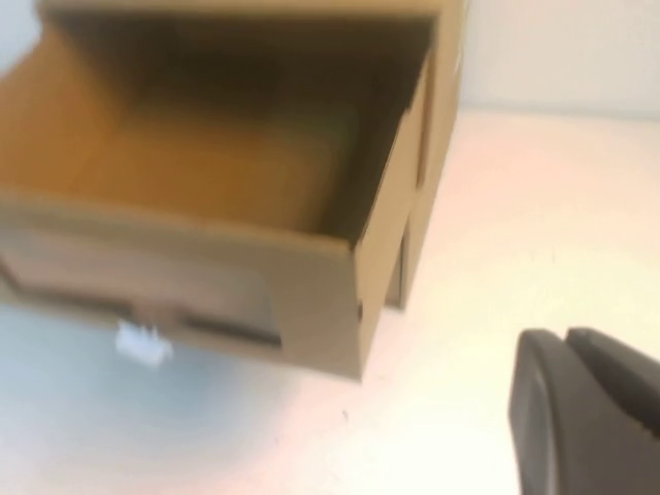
Q: Am I right that the spot at (597, 243) is closer to the camera than the spot at (623, 89), or not?
(A) No
(B) Yes
A: (B)
Q: what is distance of the spot at (608, 160) to the camera
(A) 0.71 m
(B) 0.40 m
A: (A)
Q: How far off is the spot at (623, 89) from the spot at (301, 223)?
(A) 0.49 m
(B) 0.33 m
A: (A)
Q: Give me the depth of the spot at (519, 184).
(A) 2.60 m
(B) 5.06 m
(C) 1.34 m
(D) 0.69 m
A: (D)
Q: Say the depth of the spot at (276, 55).
(A) 0.85 m
(B) 0.57 m
A: (B)
Q: If I'm looking through this camera, how far away is the spot at (301, 223)?
(A) 0.44 m
(B) 0.93 m
A: (A)
Q: Guess how far the spot at (397, 203) is from the lens.
(A) 0.39 m
(B) 1.32 m
(C) 0.21 m
(D) 0.71 m
A: (A)
Q: Calculate the distance from the spot at (597, 243) to the spot at (608, 160).
(A) 0.14 m
(B) 0.03 m
(C) 0.07 m
A: (A)
